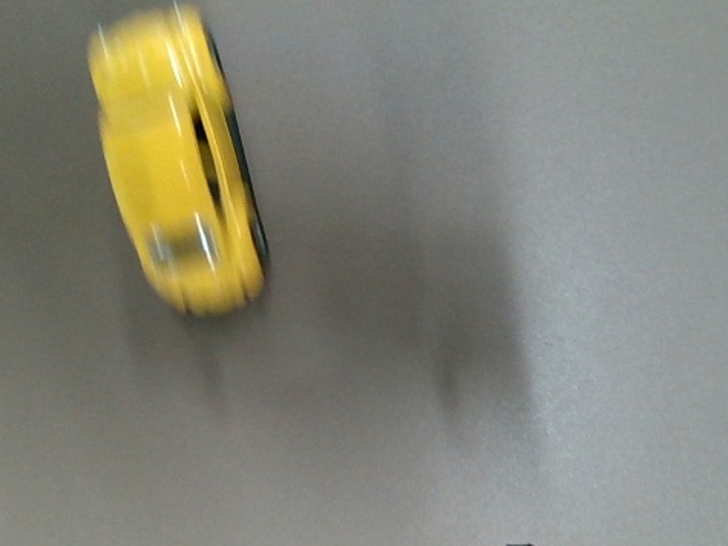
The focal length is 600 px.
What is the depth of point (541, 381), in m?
0.230
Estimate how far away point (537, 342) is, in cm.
22.9
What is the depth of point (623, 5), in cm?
21.0
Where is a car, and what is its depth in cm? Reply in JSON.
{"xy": [169, 124], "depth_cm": 20.2}
